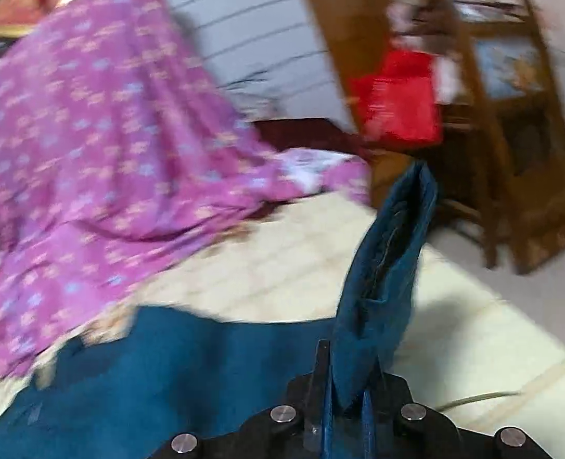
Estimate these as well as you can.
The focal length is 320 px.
Operator: Camera distance of the spot at pixel (550, 291)? In cm, please.
Robot: 66.1 centimeters
Operator: Need depth of the spot at pixel (554, 305) from the camera. In cm, please.
Robot: 61.7 centimeters
Operator: depth check: the spot at pixel (469, 420) beyond the spot at pixel (194, 48)?
Robot: no
Operator: Can you tell if the spot at pixel (507, 151) is more than 100 centimeters away from the camera?
Robot: no
Operator: Depth of the spot at pixel (250, 115) from the viewer? In cm, please.
Robot: 106.2 centimeters
Operator: Work out how far the spot at pixel (344, 2) is from the camera's viewpoint. In cm, please.
Robot: 94.6 centimeters
Operator: Measure how far the spot at pixel (554, 305) and the spot at pixel (194, 48) are from each other. In cm, please.
Robot: 135.6 centimeters
Operator: How far does the spot at pixel (250, 115) sit from the spot at pixel (550, 291)? In cm, please.
Robot: 110.0 centimeters
